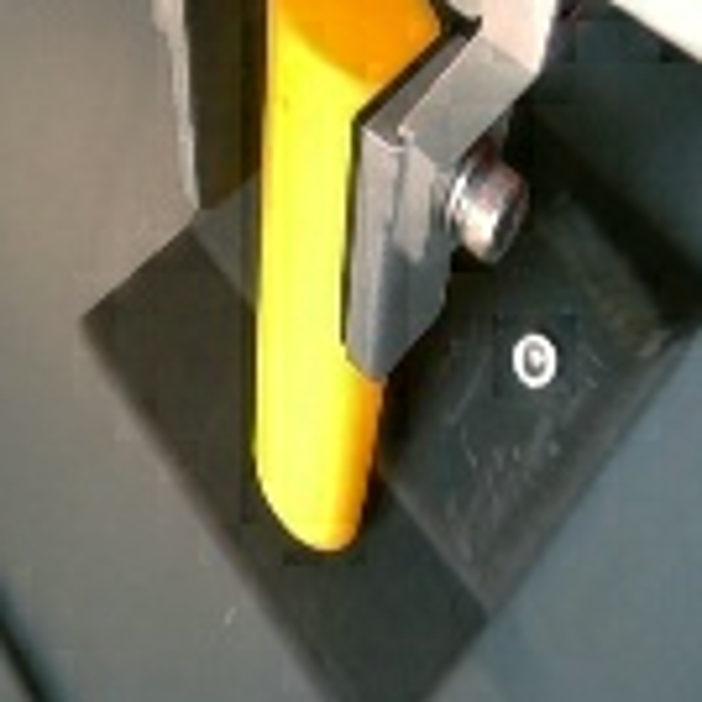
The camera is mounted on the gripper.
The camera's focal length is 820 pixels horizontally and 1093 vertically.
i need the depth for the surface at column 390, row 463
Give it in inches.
8.5 inches
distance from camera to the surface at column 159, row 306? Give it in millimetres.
229 millimetres
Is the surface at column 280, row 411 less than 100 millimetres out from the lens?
no
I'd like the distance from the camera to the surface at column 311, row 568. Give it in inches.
8.0 inches
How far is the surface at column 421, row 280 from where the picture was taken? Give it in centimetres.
12.7 centimetres
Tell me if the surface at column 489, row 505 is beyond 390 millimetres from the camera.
no
